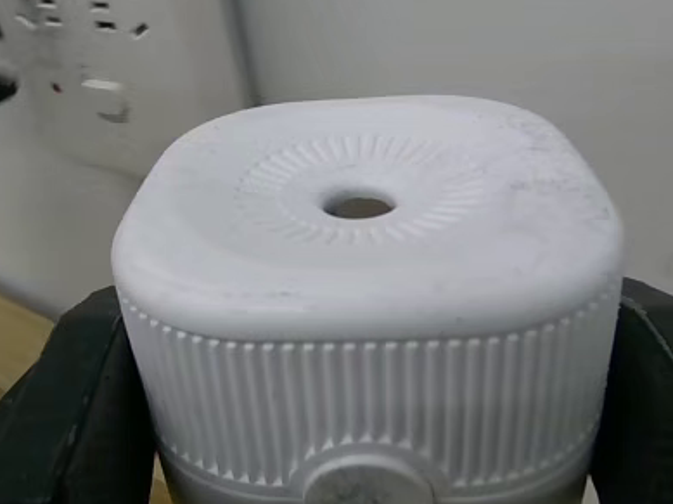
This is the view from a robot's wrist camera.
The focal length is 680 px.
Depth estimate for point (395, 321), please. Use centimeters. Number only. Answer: 6
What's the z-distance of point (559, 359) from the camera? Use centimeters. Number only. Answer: 7
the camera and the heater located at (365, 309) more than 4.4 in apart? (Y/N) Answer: N
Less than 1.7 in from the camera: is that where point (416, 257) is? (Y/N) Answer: N
